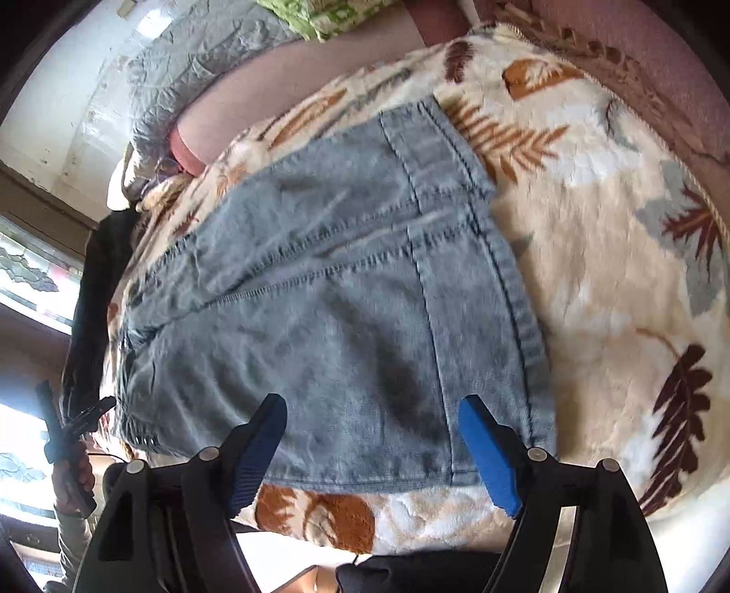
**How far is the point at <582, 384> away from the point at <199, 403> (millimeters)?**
My estimate is 310 millimeters.

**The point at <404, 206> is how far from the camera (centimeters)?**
Close to 20.5 centimeters.

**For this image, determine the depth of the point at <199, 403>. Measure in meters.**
0.232 meters or so.

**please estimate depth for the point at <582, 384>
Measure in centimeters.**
It's 11.8 centimeters away.

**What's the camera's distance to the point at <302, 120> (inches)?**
Approximately 14.8 inches.

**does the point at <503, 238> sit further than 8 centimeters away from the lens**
Yes.

